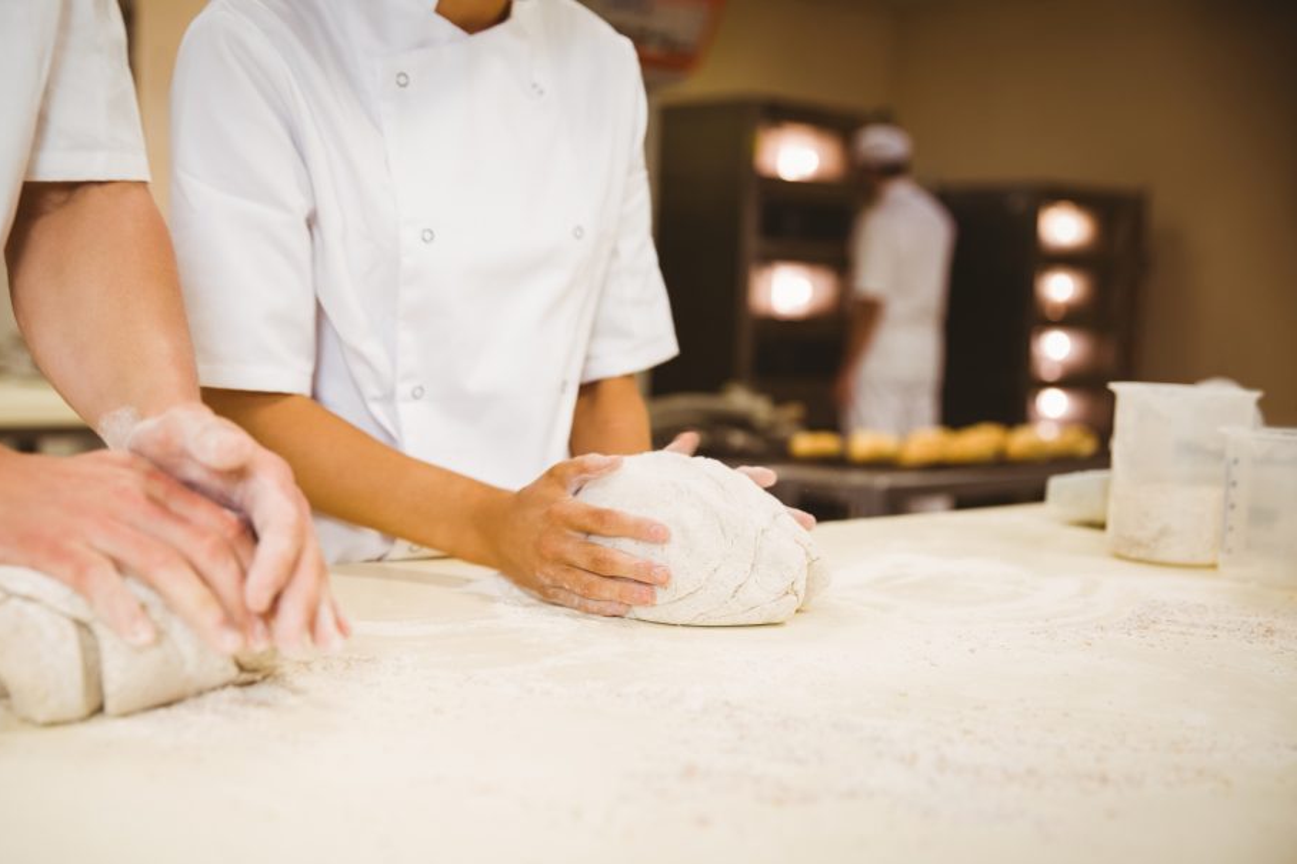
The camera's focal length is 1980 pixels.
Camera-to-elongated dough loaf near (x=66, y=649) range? 1.21 m
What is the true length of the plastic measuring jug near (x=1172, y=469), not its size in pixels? 0.16 m
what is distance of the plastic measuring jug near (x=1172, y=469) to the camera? 1.78 m
